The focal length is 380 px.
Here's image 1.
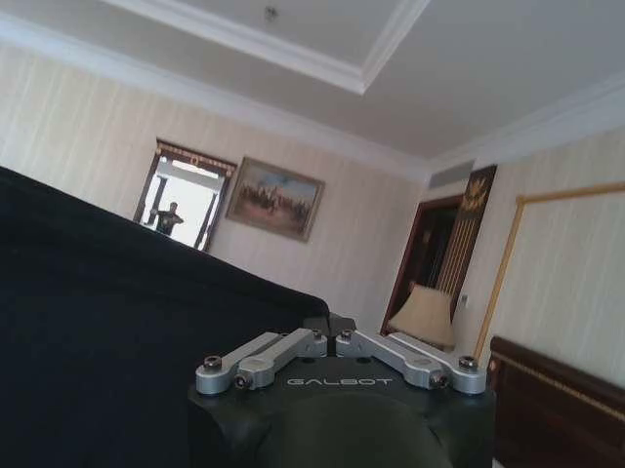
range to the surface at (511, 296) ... 6.8 ft
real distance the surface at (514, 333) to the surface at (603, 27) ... 4.7 ft
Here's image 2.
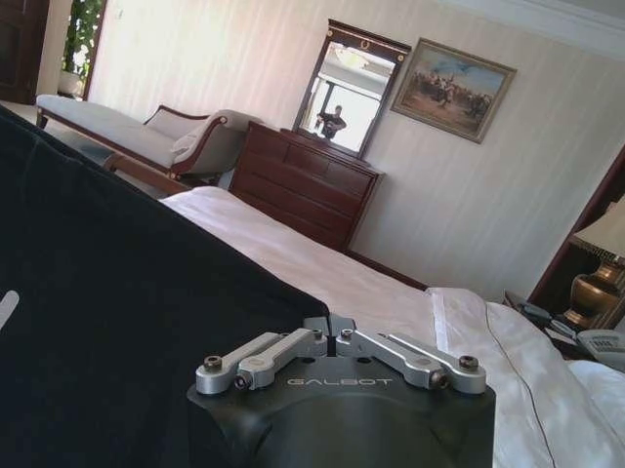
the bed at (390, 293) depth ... 4.7 ft
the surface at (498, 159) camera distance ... 10.4 ft
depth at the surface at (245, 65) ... 11.9 ft
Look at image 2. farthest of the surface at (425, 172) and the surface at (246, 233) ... the surface at (425, 172)
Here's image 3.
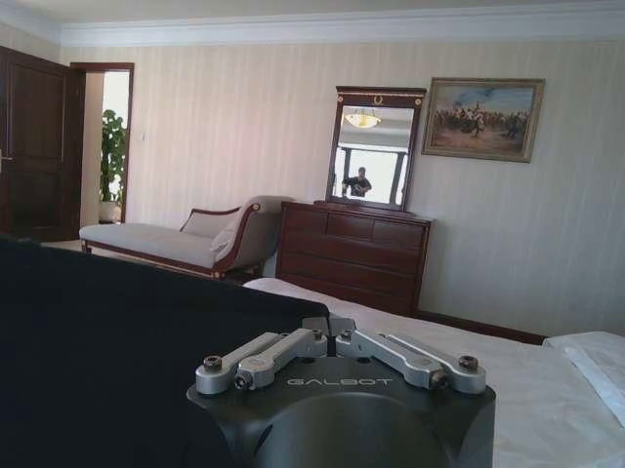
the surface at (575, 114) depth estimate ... 9.1 ft
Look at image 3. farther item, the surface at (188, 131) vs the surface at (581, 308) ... the surface at (188, 131)
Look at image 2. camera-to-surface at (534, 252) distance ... 10.6 ft
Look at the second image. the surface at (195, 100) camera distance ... 12.6 ft
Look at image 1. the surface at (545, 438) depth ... 5.1 ft
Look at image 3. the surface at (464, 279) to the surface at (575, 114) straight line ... 4.8 ft
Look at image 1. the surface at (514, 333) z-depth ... 6.5 ft
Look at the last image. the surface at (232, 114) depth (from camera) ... 12.3 ft
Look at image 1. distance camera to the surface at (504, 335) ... 6.7 ft
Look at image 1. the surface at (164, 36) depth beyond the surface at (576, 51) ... 3.5 ft
